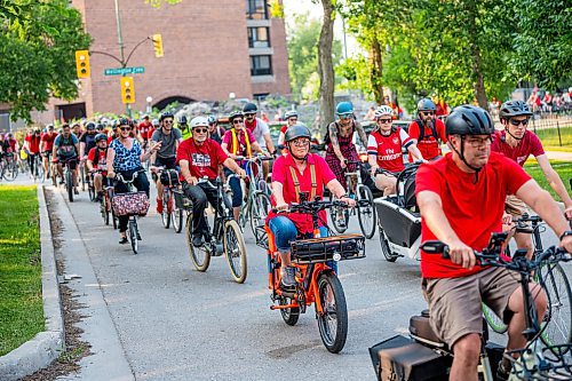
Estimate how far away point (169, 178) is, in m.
18.438
